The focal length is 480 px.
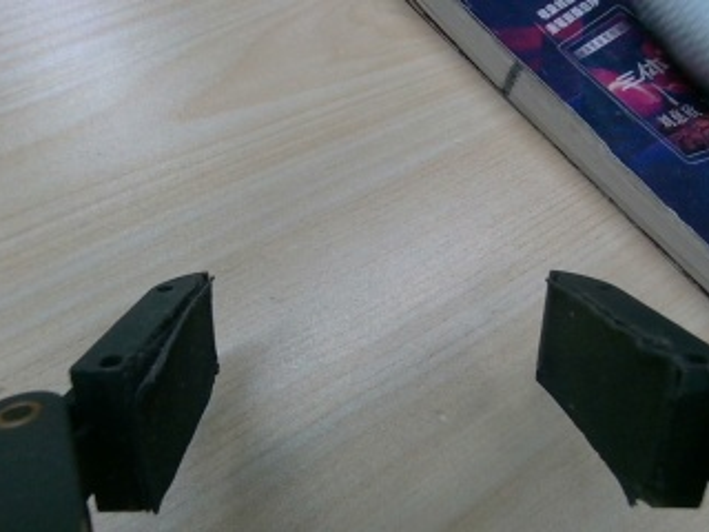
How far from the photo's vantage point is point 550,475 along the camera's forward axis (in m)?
0.110

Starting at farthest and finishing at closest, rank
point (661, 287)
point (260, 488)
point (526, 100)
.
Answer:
point (526, 100) → point (661, 287) → point (260, 488)

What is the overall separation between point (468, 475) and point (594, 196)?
0.299ft

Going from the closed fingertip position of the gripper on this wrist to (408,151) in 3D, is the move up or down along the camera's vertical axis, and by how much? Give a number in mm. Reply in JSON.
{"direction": "up", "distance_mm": 43}

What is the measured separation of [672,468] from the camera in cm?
6.7

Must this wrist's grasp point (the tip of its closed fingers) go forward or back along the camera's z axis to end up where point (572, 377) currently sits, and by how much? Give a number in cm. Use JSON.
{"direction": "back", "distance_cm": 2.8}

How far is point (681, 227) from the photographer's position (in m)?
0.129

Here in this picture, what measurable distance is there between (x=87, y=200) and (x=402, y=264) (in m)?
0.091

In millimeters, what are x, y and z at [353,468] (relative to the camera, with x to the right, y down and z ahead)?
(0, 45, 107)

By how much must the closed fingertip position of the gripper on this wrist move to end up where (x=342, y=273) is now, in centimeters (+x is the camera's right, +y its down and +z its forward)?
(-1.0, -0.6, 1.6)

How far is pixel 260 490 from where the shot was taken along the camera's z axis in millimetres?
104

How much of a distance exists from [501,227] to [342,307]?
53mm

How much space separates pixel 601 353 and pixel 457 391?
1.78 inches

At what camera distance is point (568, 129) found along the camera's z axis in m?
0.146

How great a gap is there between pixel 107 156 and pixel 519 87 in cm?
13.0

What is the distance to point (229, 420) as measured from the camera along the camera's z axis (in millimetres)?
110

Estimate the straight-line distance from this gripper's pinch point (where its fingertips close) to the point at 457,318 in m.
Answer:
0.024

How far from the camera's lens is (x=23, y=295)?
12.0cm

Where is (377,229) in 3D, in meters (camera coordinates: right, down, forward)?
(0.006, -0.010, 0.137)

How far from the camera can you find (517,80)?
15.4 centimetres

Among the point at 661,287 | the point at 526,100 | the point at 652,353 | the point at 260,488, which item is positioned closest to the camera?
the point at 652,353

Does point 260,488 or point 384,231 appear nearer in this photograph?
point 260,488

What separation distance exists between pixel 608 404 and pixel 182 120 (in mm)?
137

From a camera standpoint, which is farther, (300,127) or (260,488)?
(300,127)

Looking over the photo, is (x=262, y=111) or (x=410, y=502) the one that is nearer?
(x=410, y=502)

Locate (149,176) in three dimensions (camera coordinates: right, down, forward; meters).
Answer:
(-0.060, -0.026, 0.139)

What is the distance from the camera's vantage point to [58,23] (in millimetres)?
166
